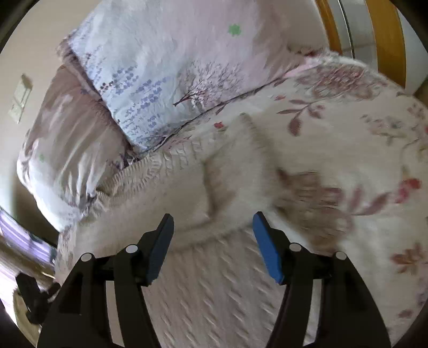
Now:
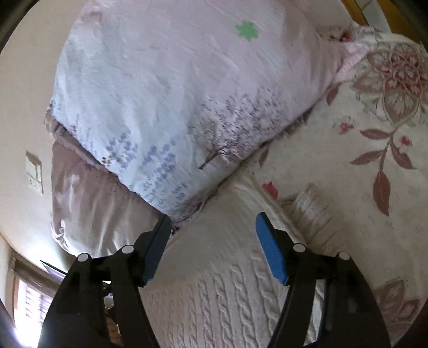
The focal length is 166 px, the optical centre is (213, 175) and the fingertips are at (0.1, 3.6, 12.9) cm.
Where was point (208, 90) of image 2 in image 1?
[198, 55]
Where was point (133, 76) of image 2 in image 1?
[156, 32]
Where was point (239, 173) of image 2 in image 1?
[199, 119]
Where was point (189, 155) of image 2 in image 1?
[170, 93]
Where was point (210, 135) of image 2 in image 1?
[189, 83]
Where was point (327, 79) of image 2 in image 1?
[277, 72]
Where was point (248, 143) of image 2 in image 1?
[211, 96]
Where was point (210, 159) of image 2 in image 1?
[183, 100]
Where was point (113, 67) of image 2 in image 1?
[146, 23]
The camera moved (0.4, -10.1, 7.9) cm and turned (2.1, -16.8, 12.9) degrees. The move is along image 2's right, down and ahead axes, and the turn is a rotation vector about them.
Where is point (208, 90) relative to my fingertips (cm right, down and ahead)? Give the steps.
Same point in image 1: (198, 55)
Lens distortion: too large to triangulate
Depth by eye ≈ 15.3 cm
Right of the camera ≈ -0.5 cm
Down from the camera ≈ -8.6 cm
From the fingertips = (right, down, depth) − fingertips = (-0.5, -8.6, 15.3) − (0.1, 3.6, 12.9) = (-0.6, -12.2, 2.4) cm
If I closed now, would that point be between the fingertips? no
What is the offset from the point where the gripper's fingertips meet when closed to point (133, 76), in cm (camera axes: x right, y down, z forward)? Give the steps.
Same point in image 1: (156, 32)
Lens distortion: too large to triangulate
Depth by eye ≈ 14.1 cm
Right of the camera ≈ -8.8 cm
Down from the camera ≈ -10.8 cm
From the fingertips = (right, down, depth) − fingertips = (-8.8, -10.8, 14.1) − (0.1, 3.6, 12.9) = (-8.9, -14.4, 1.2) cm
If I closed now, would that point be between the fingertips? no
